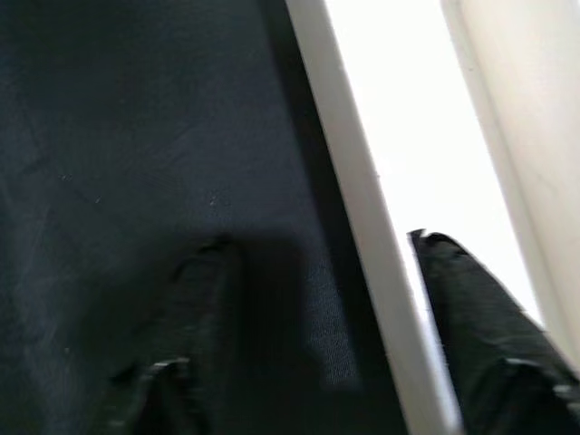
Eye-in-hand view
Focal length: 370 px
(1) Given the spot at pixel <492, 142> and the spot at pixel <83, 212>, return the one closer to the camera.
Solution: The spot at pixel <83, 212>.
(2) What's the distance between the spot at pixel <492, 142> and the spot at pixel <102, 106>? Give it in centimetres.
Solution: Roughly 13.8 centimeters.
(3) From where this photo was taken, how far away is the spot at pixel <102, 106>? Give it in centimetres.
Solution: Roughly 11.1 centimeters.
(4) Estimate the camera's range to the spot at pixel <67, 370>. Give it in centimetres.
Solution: Roughly 9.9 centimeters.
